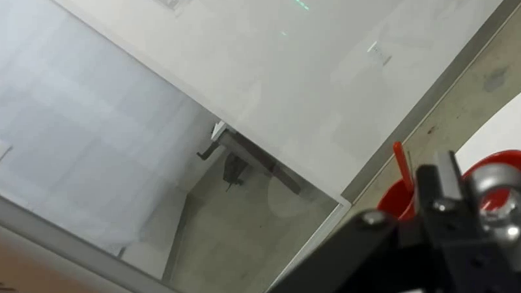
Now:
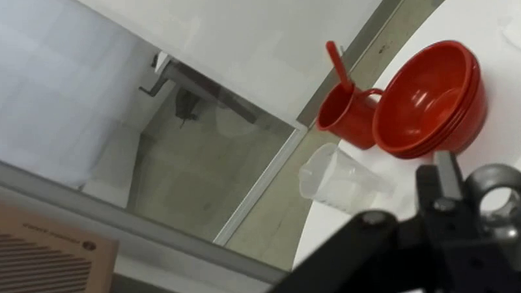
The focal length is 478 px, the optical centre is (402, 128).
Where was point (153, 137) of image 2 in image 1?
[202, 201]
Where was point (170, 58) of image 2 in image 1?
[226, 127]
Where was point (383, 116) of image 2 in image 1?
hidden
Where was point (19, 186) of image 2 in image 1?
[83, 257]
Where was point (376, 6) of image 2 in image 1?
[427, 87]
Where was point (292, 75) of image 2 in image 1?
[340, 150]
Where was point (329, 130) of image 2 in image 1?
hidden
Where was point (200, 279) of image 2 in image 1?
out of view
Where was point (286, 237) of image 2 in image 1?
out of view
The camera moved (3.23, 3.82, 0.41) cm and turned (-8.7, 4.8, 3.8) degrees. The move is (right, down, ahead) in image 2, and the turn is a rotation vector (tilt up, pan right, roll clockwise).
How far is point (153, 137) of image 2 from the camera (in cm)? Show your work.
Match in image 1: (202, 201)
Lens distortion: small
With the camera's turn undone = (202, 201) rotated by (8.7, -4.8, -3.8) degrees = (159, 144)
Shift in y = 144 - 137 = 7 px, too small to triangulate
Estimated depth ≈ 264.9 cm
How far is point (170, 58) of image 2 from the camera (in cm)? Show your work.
Match in image 1: (226, 127)
Lens distortion: small
With the camera's turn undone = (226, 127) rotated by (8.7, -4.8, -3.8) degrees = (175, 66)
Shift in y = 66 - 58 = 8 px, too small to triangulate
Estimated depth ≈ 254.2 cm
